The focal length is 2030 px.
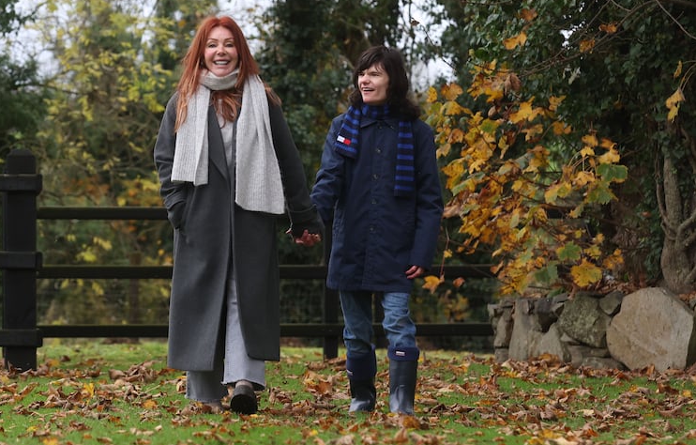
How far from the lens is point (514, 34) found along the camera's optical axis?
15.3m

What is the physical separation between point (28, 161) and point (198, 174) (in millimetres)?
5358

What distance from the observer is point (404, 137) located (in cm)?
975

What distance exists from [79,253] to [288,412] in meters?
29.9

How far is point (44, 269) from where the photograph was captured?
15766 mm

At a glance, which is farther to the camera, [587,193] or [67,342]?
[67,342]

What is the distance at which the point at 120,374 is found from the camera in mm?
13769

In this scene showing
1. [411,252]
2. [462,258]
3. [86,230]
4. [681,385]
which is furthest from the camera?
[86,230]

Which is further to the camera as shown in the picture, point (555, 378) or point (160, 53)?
point (160, 53)

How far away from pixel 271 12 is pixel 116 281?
8360 millimetres

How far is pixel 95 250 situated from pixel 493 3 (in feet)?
86.1

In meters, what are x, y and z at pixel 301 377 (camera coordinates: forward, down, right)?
(14.14, 1.08, -0.32)

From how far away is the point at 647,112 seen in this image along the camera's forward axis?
1535cm

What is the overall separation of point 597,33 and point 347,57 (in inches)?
759

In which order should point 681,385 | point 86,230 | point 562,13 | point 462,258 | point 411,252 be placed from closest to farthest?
point 411,252
point 681,385
point 562,13
point 462,258
point 86,230

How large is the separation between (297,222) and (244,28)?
82.9 feet

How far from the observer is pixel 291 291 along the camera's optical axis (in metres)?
28.0

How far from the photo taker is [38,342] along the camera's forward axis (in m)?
14.4

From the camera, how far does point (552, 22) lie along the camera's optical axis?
15.2 metres

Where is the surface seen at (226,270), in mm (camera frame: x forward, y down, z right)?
(9574, 228, -574)

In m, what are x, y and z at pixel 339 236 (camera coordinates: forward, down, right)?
(9.86, 0.07, -0.04)

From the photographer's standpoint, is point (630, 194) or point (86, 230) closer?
point (630, 194)

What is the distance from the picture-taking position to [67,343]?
3861 centimetres
